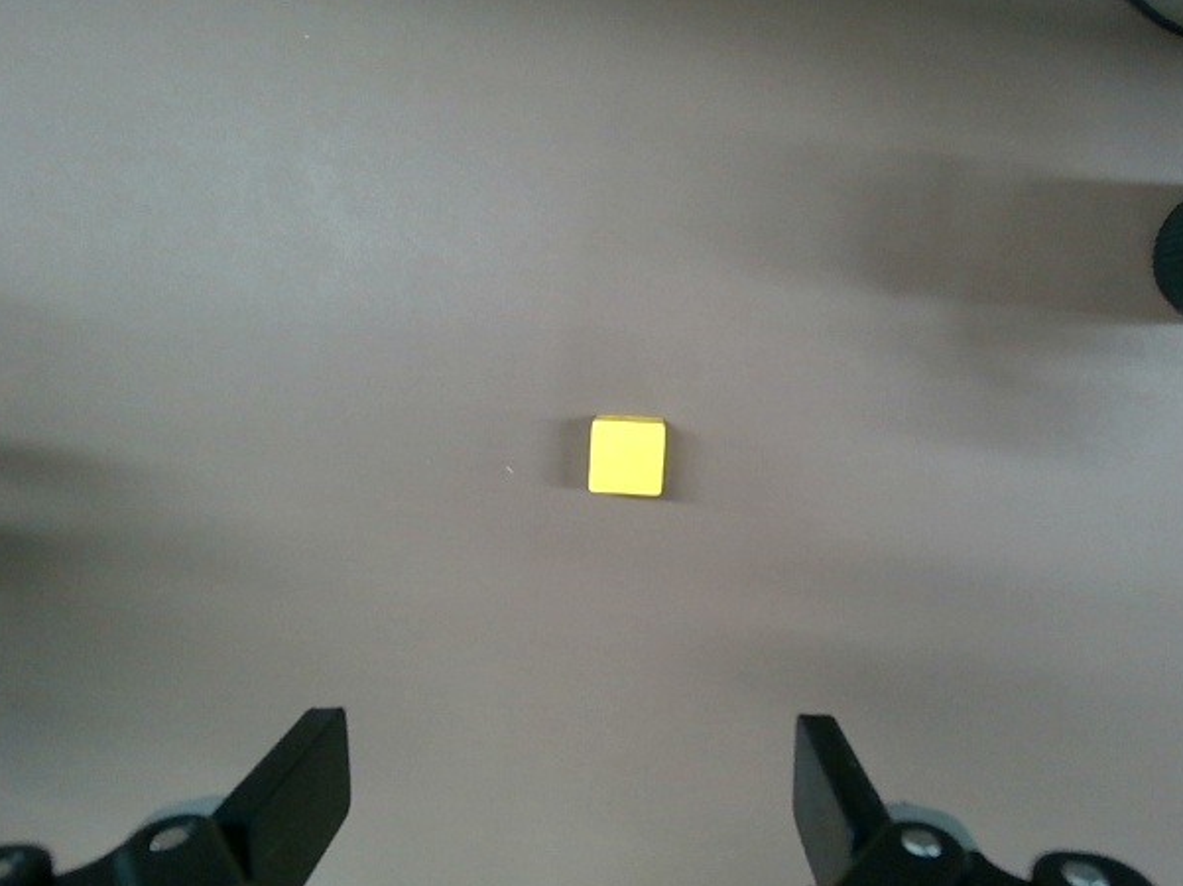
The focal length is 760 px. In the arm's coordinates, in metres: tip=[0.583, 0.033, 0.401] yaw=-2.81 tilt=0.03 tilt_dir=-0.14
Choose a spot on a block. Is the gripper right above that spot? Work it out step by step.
Block: at (626, 459)
Spot straight below the gripper: (624, 491)
Error right in the picture ≈ 0.002 m
Error up in the picture ≈ 0.021 m
Picture right, in the arm's axes = (cos(yaw), sin(yaw)) = (cos(-2.81), sin(-2.81)) = (-0.946, -0.326)
Picture up, in the arm's axes = (-sin(yaw), cos(yaw)) = (0.326, -0.946)
Move = error right × picture right + error up × picture up = 0.002 × (-0.946, -0.326) + 0.021 × (0.326, -0.946) = (0.005, -0.021) m
Goal = tip + move = (0.583, 0.033) + (0.005, -0.021) = (0.588, 0.012) m
Distance to move = √(0.005² + (-0.021)²) = 0.022 m
Lined up (within 0.02 m)? 0.022 ≥ 0.02, so no
